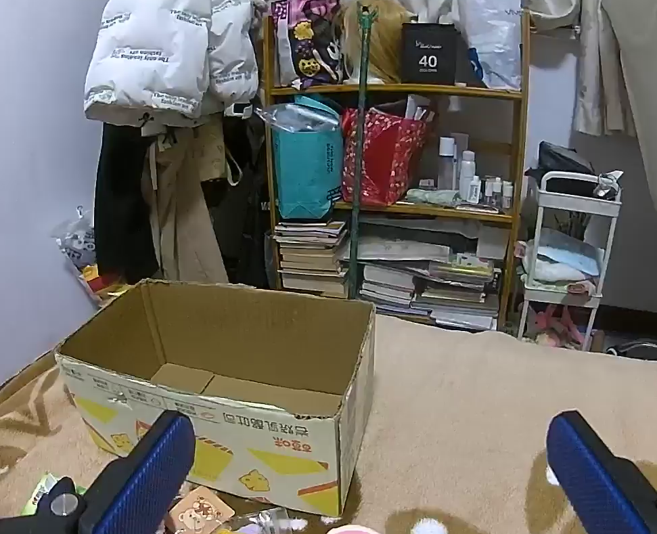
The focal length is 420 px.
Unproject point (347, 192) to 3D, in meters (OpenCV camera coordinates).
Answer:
(0.050, -0.203, 1.129)

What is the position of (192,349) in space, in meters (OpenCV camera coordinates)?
(-0.149, 0.087, 0.431)

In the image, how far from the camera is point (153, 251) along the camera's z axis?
3.815 ft

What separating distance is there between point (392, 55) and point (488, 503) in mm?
1056

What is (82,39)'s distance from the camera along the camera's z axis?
3.462ft

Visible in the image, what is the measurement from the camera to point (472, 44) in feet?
3.004

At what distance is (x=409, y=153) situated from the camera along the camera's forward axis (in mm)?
1067

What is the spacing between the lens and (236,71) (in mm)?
977

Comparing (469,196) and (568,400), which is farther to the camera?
(469,196)

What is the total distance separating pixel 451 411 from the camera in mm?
382

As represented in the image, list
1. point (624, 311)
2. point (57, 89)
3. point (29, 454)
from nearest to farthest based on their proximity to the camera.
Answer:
point (29, 454)
point (57, 89)
point (624, 311)

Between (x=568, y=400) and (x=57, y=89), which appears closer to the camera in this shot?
(x=568, y=400)

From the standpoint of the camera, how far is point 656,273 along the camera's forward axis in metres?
1.109

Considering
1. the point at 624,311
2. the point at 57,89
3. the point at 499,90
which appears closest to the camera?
the point at 499,90

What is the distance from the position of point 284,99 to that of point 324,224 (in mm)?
375

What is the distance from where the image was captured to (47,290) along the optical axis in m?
1.108

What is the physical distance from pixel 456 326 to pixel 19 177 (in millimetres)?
1376

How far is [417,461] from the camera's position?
32.6 cm

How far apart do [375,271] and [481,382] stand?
78.2 centimetres

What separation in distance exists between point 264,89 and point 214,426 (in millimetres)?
1018

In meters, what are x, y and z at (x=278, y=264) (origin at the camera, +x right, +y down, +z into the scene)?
(-0.151, -0.009, 1.255)

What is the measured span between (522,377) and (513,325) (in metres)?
0.777

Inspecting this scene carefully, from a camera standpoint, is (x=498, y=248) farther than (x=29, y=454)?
Yes
